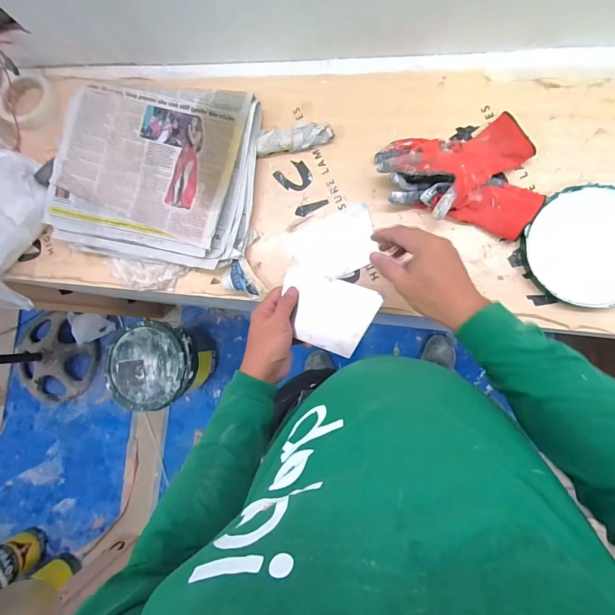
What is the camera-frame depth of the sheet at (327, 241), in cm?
54.4
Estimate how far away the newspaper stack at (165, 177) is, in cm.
57.2
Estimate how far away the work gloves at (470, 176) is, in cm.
48.6
